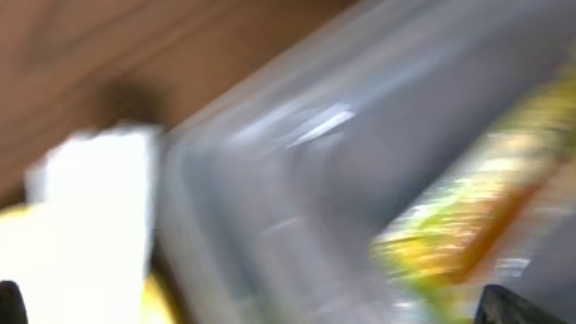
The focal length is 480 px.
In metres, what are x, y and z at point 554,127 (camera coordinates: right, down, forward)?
(0.102, -0.014, 0.195)

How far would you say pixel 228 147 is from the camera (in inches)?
9.81

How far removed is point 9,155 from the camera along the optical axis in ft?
0.96

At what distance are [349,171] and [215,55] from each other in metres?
0.09

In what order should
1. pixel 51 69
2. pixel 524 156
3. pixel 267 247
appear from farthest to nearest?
pixel 51 69
pixel 267 247
pixel 524 156

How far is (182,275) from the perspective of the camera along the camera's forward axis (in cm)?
26.0

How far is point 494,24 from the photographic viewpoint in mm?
213

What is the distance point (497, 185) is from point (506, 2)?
0.258 feet

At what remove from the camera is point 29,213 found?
263 millimetres

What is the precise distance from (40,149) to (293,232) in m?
0.17

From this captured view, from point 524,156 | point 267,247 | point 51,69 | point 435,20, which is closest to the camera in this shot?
point 524,156

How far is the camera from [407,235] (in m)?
0.22

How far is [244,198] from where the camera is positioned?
246 millimetres

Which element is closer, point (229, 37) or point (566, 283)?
point (566, 283)

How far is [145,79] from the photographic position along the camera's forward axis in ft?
0.86

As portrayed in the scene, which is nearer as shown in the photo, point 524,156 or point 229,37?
point 524,156

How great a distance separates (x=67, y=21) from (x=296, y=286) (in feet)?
0.66

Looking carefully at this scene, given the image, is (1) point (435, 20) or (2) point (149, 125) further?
(2) point (149, 125)

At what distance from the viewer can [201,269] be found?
0.842 feet

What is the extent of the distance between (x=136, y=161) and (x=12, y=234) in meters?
0.11

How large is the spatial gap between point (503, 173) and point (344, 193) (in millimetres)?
68

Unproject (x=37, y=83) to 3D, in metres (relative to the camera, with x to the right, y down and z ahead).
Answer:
(-0.154, -0.048, 0.283)

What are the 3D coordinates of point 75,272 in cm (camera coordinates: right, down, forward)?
(-10.4, 5.4, 22.9)
